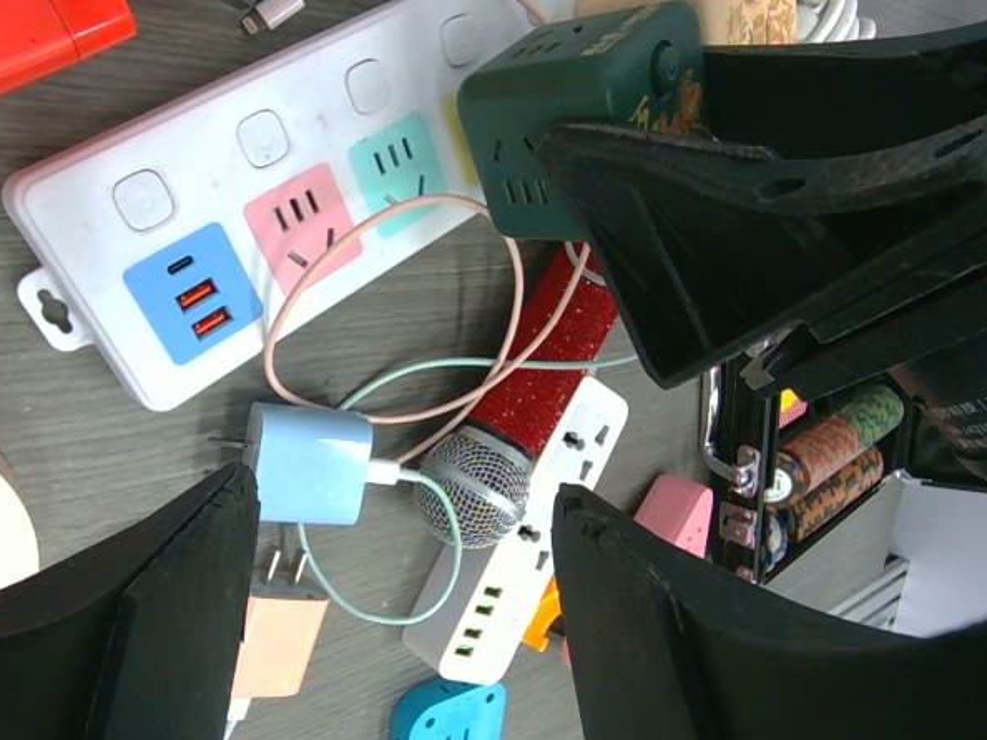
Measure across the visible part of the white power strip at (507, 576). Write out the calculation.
True span ≈ 16.0 cm
Endpoints: (438, 674), (627, 408)
Span in pixels = √((627 - 438)² + (674 - 408)²) = 326 px
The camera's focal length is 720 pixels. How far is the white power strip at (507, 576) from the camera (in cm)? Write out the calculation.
Distance = focal length · true span / span in pixels = 720 · 16.0 / 326 = 35.3 cm
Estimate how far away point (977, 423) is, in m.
0.165
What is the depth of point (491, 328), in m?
0.336
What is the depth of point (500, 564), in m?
0.338
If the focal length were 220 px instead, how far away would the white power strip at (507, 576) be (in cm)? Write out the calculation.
Distance = focal length · true span / span in pixels = 220 · 16.0 / 326 = 10.8 cm
